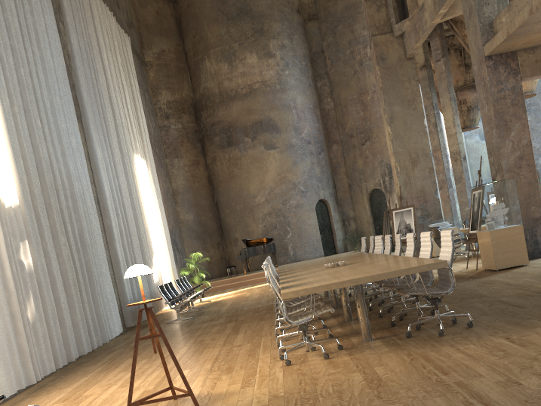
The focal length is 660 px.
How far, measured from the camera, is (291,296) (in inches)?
244

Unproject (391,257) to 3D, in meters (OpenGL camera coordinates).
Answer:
(1.56, -0.71, -8.52)

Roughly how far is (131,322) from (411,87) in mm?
10622

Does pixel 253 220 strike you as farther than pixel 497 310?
Yes

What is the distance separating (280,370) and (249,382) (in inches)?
15.4

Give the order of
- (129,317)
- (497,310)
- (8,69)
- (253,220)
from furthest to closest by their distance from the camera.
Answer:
(253,220) > (129,317) > (8,69) > (497,310)

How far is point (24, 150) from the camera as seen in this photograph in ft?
32.8

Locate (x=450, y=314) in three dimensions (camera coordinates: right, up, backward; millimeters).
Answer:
(1870, -1147, -6742)

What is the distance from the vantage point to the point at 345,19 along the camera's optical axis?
2690 cm

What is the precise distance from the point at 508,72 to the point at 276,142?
556 inches

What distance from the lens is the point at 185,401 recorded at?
18.9ft

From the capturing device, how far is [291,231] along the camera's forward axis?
2584cm

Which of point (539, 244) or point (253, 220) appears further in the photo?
point (253, 220)

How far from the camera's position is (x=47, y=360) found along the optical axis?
8.98 m

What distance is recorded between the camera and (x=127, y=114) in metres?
19.3

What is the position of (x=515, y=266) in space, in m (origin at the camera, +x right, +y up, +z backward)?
(4.36, -1.13, -11.64)

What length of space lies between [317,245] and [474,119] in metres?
7.76

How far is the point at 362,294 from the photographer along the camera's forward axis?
7.05 metres

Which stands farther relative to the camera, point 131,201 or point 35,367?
point 131,201

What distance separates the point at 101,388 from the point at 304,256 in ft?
61.4

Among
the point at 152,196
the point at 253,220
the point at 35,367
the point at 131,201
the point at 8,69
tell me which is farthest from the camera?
the point at 253,220

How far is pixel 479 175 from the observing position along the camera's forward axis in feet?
42.1

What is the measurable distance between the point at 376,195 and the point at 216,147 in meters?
6.62
